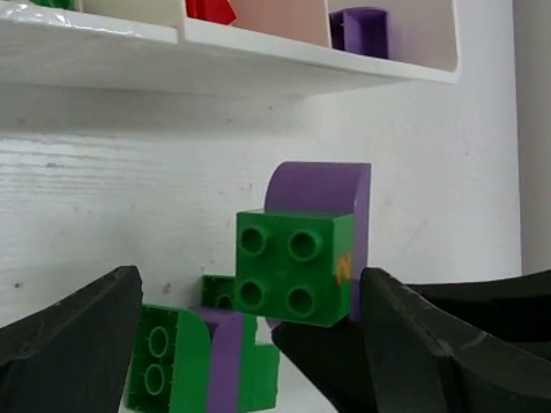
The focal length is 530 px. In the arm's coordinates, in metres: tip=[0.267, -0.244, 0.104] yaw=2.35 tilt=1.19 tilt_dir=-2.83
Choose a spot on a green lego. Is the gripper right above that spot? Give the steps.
Green lego: pixel (293, 257)
Spot straight below the gripper: (249, 278)
Gap right in the picture ~ 0.006 m
Gap up in the picture ~ 0.006 m
Picture right, in the arm's axes = (cos(yaw), sin(yaw)) = (cos(2.35), sin(2.35)) = (-0.703, 0.711)
Picture up, in the arm's axes = (-sin(yaw), cos(yaw)) = (-0.711, -0.703)
Move = gap right * picture right + gap up * picture up = 0.006 * (-0.703, 0.711) + 0.006 * (-0.711, -0.703) = (-0.008, 0.000) m
New position = tip + move = (0.267, -0.244) + (-0.008, 0.000) = (0.259, -0.244) m
Distance to move = sqrt((-0.008)**2 + 0.000**2) = 0.008 m
Lined up (within 0.02 m)? 0.008 < 0.02, so yes
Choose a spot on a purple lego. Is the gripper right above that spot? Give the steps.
Purple lego: pixel (311, 186)
Spot straight below the gripper: (249, 278)
Gap right in the picture ~ 0.027 m
Gap up in the picture ~ 0.029 m
Picture right, in the arm's axes = (cos(yaw), sin(yaw)) = (cos(2.35), sin(2.35)) = (-0.703, 0.711)
Picture up, in the arm's axes = (-sin(yaw), cos(yaw)) = (-0.711, -0.703)
Move = gap right * picture right + gap up * picture up = 0.027 * (-0.703, 0.711) + 0.029 * (-0.711, -0.703) = (-0.040, -0.001) m
New position = tip + move = (0.267, -0.244) + (-0.040, -0.001) = (0.227, -0.245) m
Distance to move = sqrt((-0.040)**2 + (-0.001)**2) = 0.040 m
Lined up (within 0.02 m)? 0.040 >= 0.02, so no
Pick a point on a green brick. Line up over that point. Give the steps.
Green brick: pixel (170, 365)
Spot straight below the gripper: (249, 278)
Gap right in the picture ~ 0.033 m, after correcting for the viewing angle (in raw pixels, the point is left of the landing spot)
Gap up in the picture ~ -0.038 m
Picture right, in the arm's axes = (cos(yaw), sin(yaw)) = (cos(2.35), sin(2.35)) = (-0.703, 0.711)
Picture up, in the arm's axes = (-sin(yaw), cos(yaw)) = (-0.711, -0.703)
Move = gap right * picture right + gap up * picture up = 0.033 * (-0.703, 0.711) + (-0.038) * (-0.711, -0.703) = (0.004, 0.050) m
New position = tip + move = (0.267, -0.244) + (0.004, 0.050) = (0.271, -0.194) m
Distance to move = sqrt(0.004**2 + 0.050**2) = 0.050 m
Lined up to begin with (within 0.02 m)? 0.050 >= 0.02, so no
